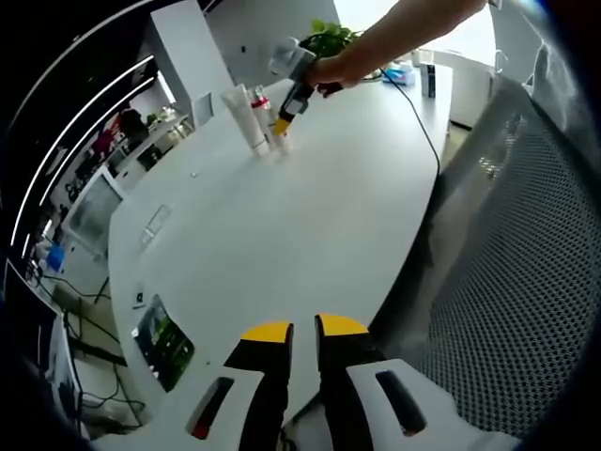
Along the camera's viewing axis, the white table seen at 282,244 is 28.4 centimetres out.
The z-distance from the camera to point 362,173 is 33.3 centimetres.
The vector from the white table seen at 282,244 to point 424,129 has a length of 42.9 centimetres.
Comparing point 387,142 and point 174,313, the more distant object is point 387,142.
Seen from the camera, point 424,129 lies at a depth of 38.0 centimetres.
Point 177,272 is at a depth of 30.4 centimetres.
